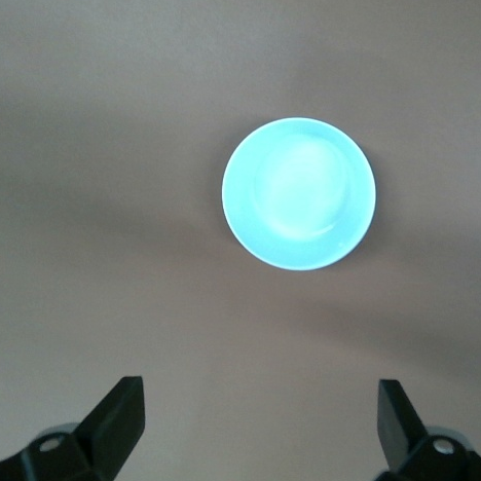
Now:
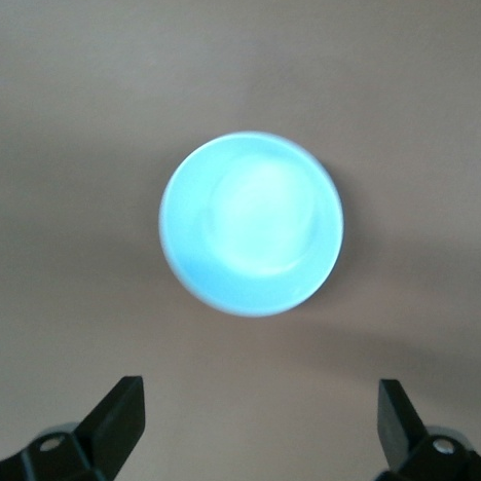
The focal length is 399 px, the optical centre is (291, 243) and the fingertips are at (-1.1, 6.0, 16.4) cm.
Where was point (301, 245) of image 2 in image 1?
[332, 215]
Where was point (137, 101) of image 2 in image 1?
[196, 81]
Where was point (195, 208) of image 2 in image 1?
[246, 177]
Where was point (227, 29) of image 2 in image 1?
[281, 23]
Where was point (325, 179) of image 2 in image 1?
[362, 159]
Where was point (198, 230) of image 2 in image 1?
[247, 196]
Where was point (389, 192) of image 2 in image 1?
[411, 174]
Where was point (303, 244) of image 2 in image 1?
[333, 214]
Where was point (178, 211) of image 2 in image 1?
[233, 179]
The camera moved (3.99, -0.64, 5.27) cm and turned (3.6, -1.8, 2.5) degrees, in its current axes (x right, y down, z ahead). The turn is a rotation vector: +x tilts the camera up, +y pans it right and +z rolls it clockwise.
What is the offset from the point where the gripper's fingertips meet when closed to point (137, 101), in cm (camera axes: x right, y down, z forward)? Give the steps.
Match in image 1: (196, 81)
Lens distortion: small
Corrected for the turn = (196, 81) rotated by (-3.6, 1.8, -2.5) degrees = (205, 114)
Parallax in x = 205 - 137 = 68 px
Pixels from centre = 205 - 291 = -86 px
Depth = (focal length * move right - pixels from centre * move ahead) / parallax = (399 * 3.99 - (-86) * 5.27) / 68 = (1592.01 - (-453.22)) / 68 = 2045.23 / 68 = 30.1 cm
Right of the camera: about -11.7 cm
Down from the camera: about -10.8 cm
Offset = (right, down, depth) - fingertips = (-11.7, -10.8, 30.1) - (-1.1, 6.0, 16.4) = (-10.6, -16.8, 13.7) cm
Between the fingers? no
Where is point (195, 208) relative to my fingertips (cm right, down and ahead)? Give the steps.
Match in image 1: (246, 177)
Lens distortion: small
Corrected for the turn = (246, 177) rotated by (-3.6, 1.8, -2.5) degrees = (257, 204)
Parallax in x = 257 - 195 = 62 px
Pixels from centre = 257 - 291 = -34 px
Depth = (focal length * move right - pixels from centre * move ahead) / parallax = (399 * 3.99 - (-34) * 5.27) / 62 = (1592.01 - (-179.18)) / 62 = 1771.19 / 62 = 28.6 cm
Right of the camera = (x - centre x) * depth / focal length = (195 - 291) * 28.6 / 399 = -6.9 cm
Down from the camera = (y - centre y) * depth / focal length = (208 - 243) * 28.6 / 399 = -2.5 cm
Offset = (right, down, depth) - fingertips = (-6.9, -2.5, 28.6) - (-1.1, 6.0, 16.4) = (-5.8, -8.5, 12.2) cm
Between the fingers? no
